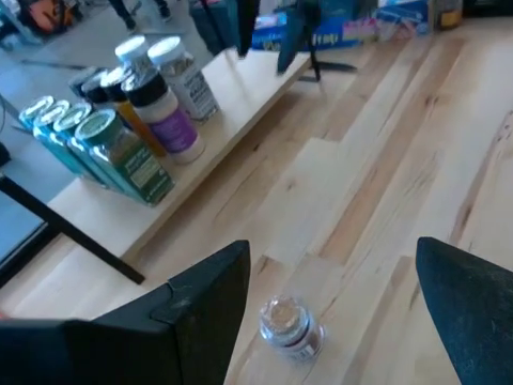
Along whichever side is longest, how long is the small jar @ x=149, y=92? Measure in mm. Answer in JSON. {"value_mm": 112}
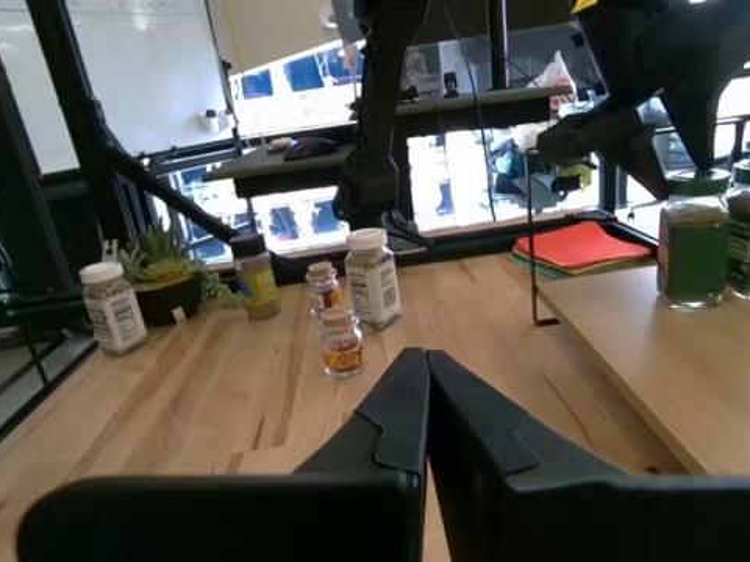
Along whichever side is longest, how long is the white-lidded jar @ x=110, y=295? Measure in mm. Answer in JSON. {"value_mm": 109}
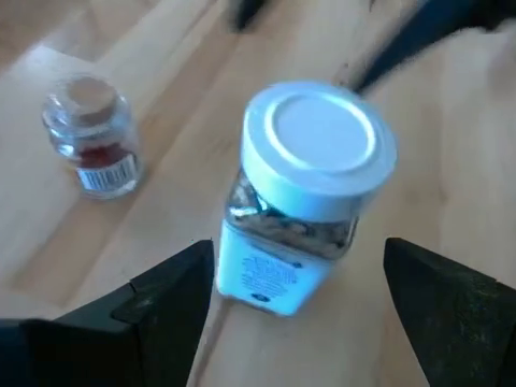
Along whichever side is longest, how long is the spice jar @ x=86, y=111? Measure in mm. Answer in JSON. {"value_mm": 65}
